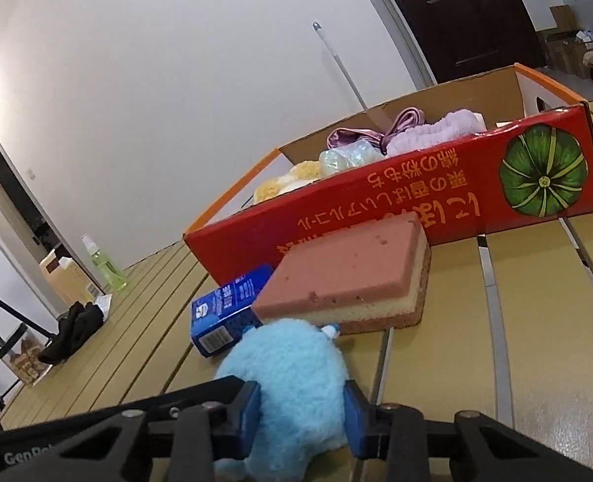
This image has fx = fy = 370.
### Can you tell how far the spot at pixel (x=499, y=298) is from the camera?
16.6 cm

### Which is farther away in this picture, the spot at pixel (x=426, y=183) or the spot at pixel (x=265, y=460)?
The spot at pixel (x=426, y=183)

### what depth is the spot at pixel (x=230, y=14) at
142.5 cm

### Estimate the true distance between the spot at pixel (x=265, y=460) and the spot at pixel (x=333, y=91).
158.5 cm

